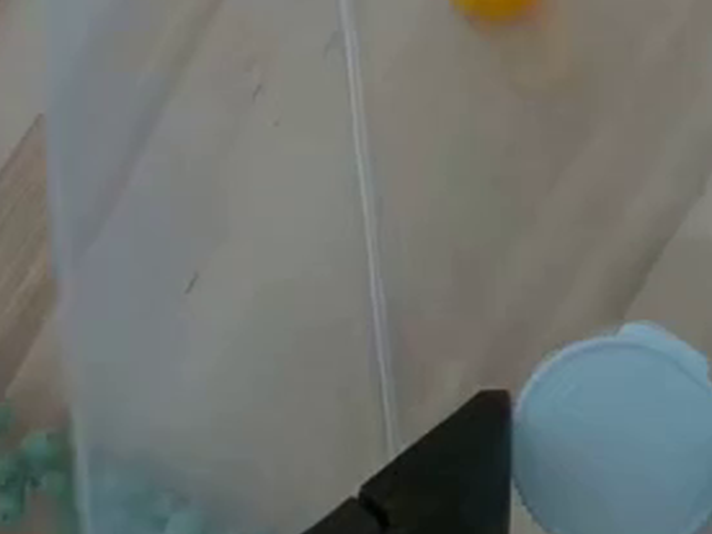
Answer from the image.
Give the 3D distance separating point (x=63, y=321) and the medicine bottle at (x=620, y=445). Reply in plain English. Looks like 15.3 cm.
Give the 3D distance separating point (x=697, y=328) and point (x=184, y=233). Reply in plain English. Looks like 11.3 cm.
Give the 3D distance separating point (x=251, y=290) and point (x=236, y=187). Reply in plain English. Looks like 2.3 cm.
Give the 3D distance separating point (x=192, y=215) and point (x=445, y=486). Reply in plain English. Looks like 13.1 cm.
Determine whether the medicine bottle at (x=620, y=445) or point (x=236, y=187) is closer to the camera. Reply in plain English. I'd say the medicine bottle at (x=620, y=445).
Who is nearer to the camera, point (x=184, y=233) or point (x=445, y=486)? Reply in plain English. Should be point (x=445, y=486).
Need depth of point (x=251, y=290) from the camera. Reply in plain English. Point (x=251, y=290) sits about 19.1 cm away.
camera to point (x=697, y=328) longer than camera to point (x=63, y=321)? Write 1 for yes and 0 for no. 0
